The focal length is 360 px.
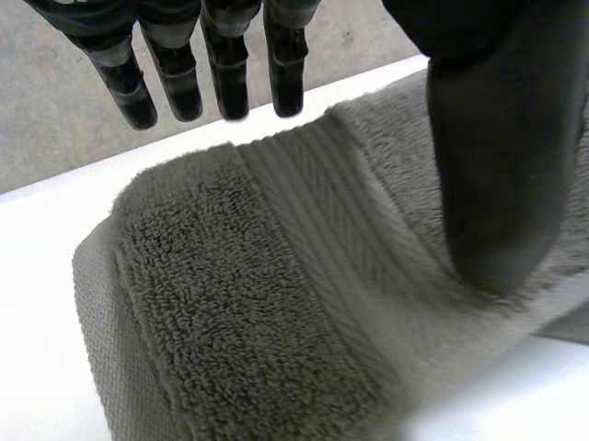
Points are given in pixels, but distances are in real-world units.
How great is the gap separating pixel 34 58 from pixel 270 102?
0.367 m

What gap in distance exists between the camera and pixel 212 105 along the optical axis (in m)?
0.640

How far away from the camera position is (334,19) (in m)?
0.668

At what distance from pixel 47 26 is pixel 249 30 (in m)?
0.301

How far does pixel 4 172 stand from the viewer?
22.00 inches

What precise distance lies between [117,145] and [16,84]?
6.06 inches

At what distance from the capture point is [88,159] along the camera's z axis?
596 millimetres

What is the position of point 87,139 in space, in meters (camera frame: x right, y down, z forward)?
(-0.338, -0.138, 0.585)

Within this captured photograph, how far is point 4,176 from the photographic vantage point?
561 millimetres

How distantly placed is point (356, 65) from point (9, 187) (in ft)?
2.123

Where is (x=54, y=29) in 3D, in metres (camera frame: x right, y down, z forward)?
(-0.349, -0.282, 0.520)

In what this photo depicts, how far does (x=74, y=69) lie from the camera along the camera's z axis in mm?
545

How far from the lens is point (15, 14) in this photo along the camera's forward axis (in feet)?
1.639

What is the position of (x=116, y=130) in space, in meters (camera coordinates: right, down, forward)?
(-0.297, -0.156, 0.596)

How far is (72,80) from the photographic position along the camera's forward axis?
1.802ft

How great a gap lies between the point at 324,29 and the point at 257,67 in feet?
0.483

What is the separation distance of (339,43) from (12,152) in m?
0.587

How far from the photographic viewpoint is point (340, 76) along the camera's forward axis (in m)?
0.711
